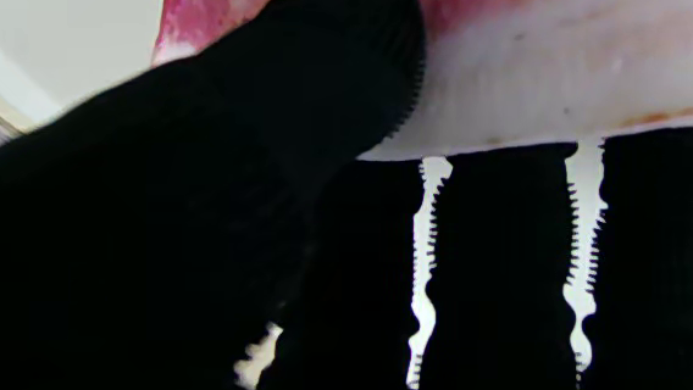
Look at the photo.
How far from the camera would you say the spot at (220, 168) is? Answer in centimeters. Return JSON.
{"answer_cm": 6.5}
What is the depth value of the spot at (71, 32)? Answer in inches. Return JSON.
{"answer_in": 6.5}
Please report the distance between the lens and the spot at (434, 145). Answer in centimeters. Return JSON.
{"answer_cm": 10.4}
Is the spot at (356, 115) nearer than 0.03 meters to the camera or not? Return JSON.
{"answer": false}
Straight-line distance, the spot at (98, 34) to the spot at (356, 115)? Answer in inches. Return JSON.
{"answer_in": 4.7}
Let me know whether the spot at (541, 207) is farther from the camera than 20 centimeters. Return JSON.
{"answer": false}
